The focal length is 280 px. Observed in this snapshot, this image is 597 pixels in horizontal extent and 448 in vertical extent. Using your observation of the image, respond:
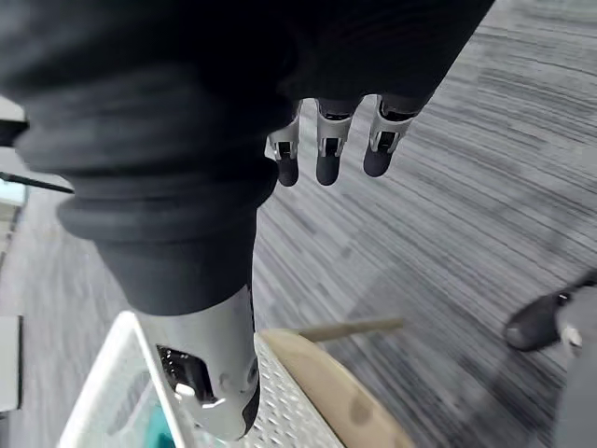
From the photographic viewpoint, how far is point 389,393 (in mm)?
592

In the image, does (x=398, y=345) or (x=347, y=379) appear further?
(x=398, y=345)

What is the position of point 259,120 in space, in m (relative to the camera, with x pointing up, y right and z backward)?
(0.020, -0.005, -0.049)

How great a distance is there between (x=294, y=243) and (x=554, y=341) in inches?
23.29

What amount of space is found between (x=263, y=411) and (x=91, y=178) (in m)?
0.242

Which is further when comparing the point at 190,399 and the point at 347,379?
the point at 347,379

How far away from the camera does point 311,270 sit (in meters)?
0.787

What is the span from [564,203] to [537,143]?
12.4cm

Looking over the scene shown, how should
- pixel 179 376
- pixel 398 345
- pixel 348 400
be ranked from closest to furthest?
pixel 179 376, pixel 348 400, pixel 398 345

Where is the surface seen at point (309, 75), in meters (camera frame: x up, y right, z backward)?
(0.034, 0.004, -0.060)

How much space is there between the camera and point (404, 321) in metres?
0.606

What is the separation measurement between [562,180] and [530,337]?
27.8cm

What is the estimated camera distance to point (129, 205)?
4.7 cm

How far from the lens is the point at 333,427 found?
232 mm

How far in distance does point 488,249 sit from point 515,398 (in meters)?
0.255

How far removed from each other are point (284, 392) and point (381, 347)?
17.28 inches

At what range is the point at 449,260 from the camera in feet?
1.896

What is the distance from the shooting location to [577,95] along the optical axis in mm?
500

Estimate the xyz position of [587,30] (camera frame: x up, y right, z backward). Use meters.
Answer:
(0.388, 0.561, -0.506)

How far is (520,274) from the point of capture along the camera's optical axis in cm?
50.3

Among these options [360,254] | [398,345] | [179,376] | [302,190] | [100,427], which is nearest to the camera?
[179,376]

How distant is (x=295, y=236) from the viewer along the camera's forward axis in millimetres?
850

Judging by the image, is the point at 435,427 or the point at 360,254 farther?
the point at 360,254
